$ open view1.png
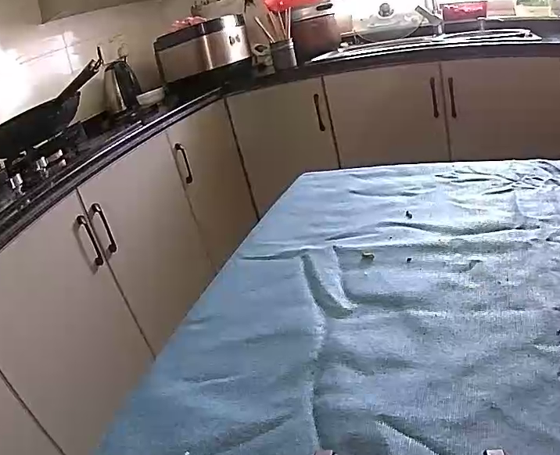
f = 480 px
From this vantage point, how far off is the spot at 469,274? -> It's about 1.2 feet away.
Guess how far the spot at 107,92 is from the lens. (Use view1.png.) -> Depth: 5.8 feet.
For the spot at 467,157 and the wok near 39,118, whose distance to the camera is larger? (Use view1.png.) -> I think the spot at 467,157.
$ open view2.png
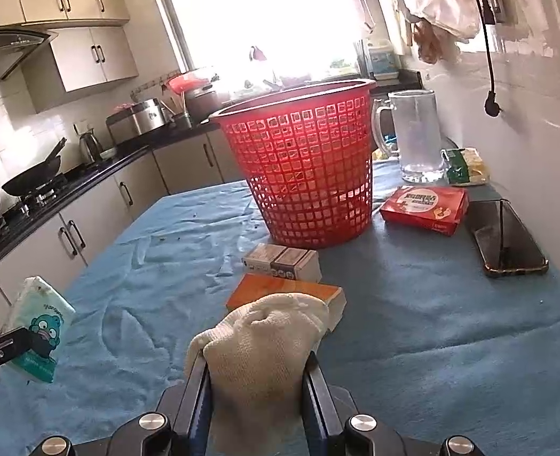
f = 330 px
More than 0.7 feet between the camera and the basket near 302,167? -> Yes
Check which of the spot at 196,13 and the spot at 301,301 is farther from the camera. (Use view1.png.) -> The spot at 196,13 is the more distant one.
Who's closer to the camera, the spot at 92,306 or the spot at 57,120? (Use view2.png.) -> The spot at 92,306.
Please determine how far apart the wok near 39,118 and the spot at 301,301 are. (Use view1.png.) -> Straight line: 3.4 feet.
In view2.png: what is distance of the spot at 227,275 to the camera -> Approximately 1.3 feet.
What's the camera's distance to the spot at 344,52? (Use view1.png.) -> The spot at 344,52 sits about 5.4 feet away.
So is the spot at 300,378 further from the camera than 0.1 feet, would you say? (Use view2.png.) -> Yes
